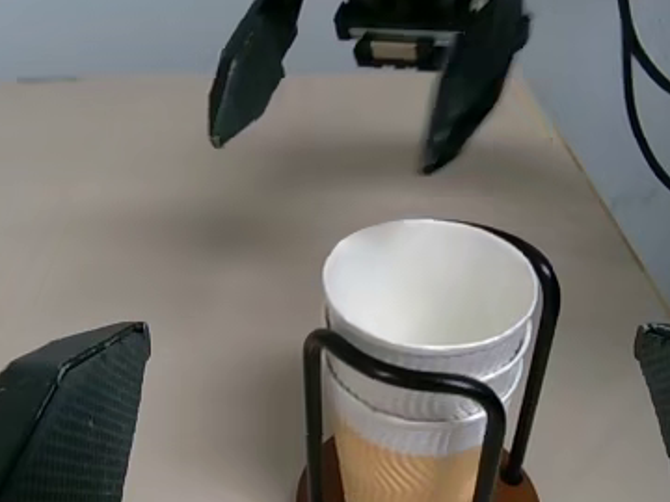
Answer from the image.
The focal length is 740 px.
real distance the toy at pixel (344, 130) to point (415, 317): no toy in this image
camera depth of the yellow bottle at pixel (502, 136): yellow bottle not found
depth at the paper cups at pixel (412, 482): 26 cm
